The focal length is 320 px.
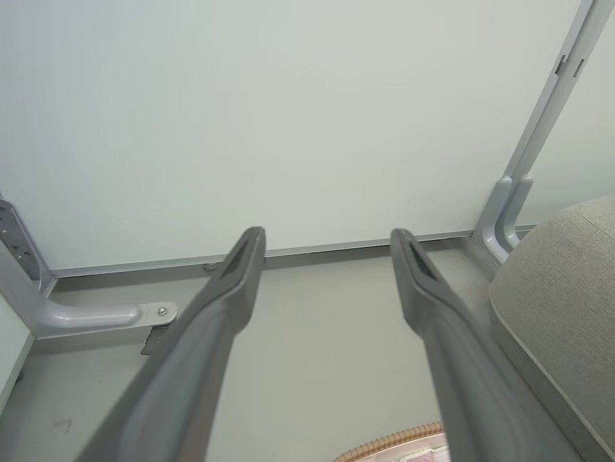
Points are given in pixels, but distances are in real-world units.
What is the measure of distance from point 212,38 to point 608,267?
604 millimetres

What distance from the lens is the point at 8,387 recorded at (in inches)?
16.47

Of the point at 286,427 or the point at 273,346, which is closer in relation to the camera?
the point at 286,427

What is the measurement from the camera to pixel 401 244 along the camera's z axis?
97 mm

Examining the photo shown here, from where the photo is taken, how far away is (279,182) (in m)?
0.58

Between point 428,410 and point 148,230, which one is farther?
point 148,230

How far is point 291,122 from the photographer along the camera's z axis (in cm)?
51.2

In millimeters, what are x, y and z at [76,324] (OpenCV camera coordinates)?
(-362, 146, 492)

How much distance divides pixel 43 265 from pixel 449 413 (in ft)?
2.34

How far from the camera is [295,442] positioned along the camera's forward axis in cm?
47.1

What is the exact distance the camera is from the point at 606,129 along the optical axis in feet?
2.25

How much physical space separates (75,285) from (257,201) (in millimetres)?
432

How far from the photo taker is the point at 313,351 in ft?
1.93

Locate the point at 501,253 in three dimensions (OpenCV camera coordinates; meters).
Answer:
(0.480, 0.054, 0.747)

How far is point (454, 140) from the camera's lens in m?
0.61

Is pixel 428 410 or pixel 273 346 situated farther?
pixel 273 346

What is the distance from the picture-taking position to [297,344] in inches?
23.53

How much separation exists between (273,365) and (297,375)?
46 millimetres

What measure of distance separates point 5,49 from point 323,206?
522 mm

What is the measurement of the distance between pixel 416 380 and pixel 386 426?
0.339 ft

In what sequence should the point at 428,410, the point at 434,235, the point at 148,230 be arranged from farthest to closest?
the point at 434,235, the point at 148,230, the point at 428,410

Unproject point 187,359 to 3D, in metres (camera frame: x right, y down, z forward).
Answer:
(-0.024, 0.026, 0.063)

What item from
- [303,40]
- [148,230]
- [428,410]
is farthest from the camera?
[148,230]
